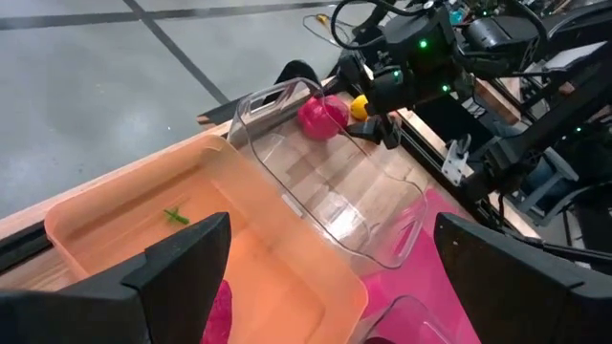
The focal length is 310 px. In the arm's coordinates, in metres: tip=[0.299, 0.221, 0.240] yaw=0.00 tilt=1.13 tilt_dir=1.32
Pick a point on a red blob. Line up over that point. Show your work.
Red blob: pixel (323, 111)
Where the gripper would land: below the image
Gap right in the image: about 0.119 m
Gap up in the image: about 0.372 m
Image right, in the arm's axes = (cos(yaw), sin(yaw)) = (cos(0.00), sin(0.00)) = (1.000, 0.000)
Image up, in the arm's axes = (-sin(yaw), cos(yaw)) = (0.000, 1.000)
Move = gap right * image right + gap up * image up = 0.119 * (1.000, 0.000) + 0.372 * (0.000, 1.000) = (0.119, 0.372) m
Target = tip + move = (0.299, 0.221) + (0.119, 0.372) = (0.418, 0.593) m
Length of the move = sqrt(0.119^2 + 0.372^2) = 0.391 m
Lined up before the move (within 0.02 m)? 0.391 >= 0.02, so no
